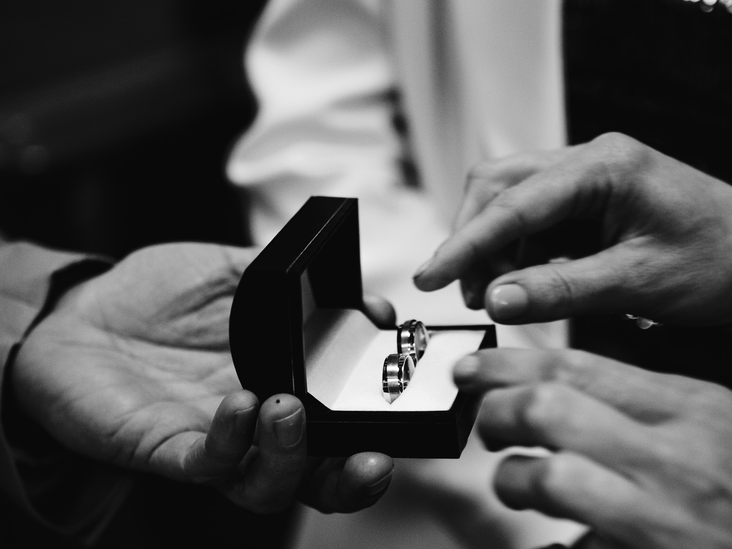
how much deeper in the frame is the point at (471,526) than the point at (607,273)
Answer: Around 4.7 inches deeper.
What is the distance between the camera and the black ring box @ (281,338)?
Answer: About 17.8 inches.
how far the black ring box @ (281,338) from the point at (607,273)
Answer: They're about 4.8 inches apart.
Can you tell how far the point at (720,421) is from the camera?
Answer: Depth: 17.0 inches.
